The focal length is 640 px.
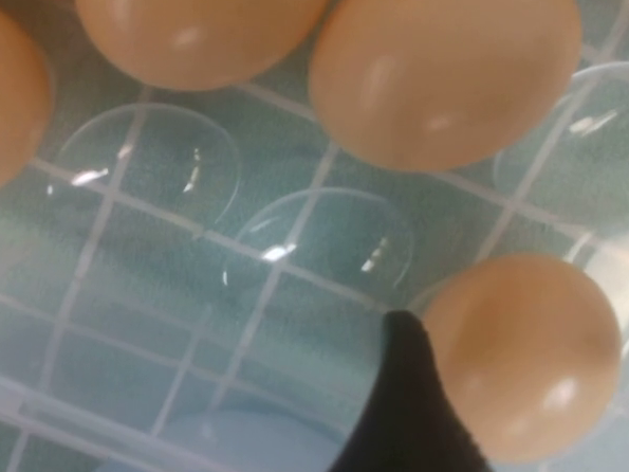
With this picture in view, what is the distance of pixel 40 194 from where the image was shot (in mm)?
167

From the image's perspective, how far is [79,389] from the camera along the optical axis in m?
0.186

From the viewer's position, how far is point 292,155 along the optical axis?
16.2 centimetres

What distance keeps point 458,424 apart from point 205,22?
0.078 meters

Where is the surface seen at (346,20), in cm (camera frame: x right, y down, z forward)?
(0.6, -4.0, 12.0)

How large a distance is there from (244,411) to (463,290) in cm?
8.0

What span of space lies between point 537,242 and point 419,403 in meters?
0.099

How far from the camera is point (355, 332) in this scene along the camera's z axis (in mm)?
177

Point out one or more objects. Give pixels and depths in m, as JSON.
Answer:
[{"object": "egg", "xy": [522, 350], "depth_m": 0.130}]

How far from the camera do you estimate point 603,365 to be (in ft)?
0.433

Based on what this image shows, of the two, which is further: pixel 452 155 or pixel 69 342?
pixel 69 342

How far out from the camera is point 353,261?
0.560 feet

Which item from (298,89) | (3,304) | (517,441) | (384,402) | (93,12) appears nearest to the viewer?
(384,402)

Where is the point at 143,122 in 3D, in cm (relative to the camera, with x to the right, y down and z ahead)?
(-4.3, -2.9, 16.0)

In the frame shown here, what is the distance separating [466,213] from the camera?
16.6cm

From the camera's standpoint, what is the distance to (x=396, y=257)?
170 millimetres

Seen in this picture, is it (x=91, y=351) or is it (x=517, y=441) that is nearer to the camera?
(x=517, y=441)

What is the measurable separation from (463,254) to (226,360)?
0.072m
